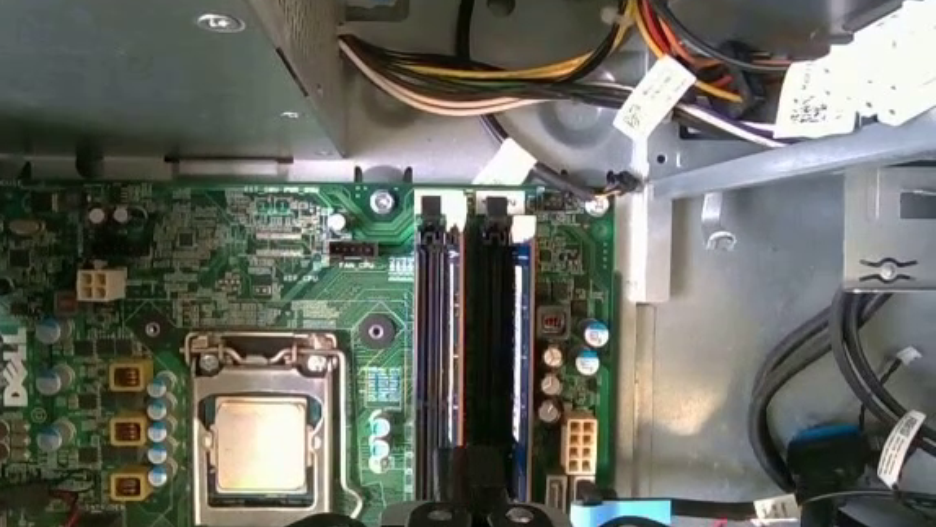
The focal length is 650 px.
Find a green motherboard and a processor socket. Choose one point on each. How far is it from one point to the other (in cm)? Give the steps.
Green motherboard: pixel (158, 372), depth ≈ 21.5 cm
Processor socket: pixel (268, 389), depth ≈ 21.2 cm
Difference across the image ≈ 3.8 cm
Depth difference = 21.5 − 21.2 = 0.3 cm
Total distance = √(difference across the image² + depth difference²) = √(3.8² + 0.3²) = 3.8 cm
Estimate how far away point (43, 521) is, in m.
0.216
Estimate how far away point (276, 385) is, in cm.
21.2
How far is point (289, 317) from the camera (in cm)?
21.6
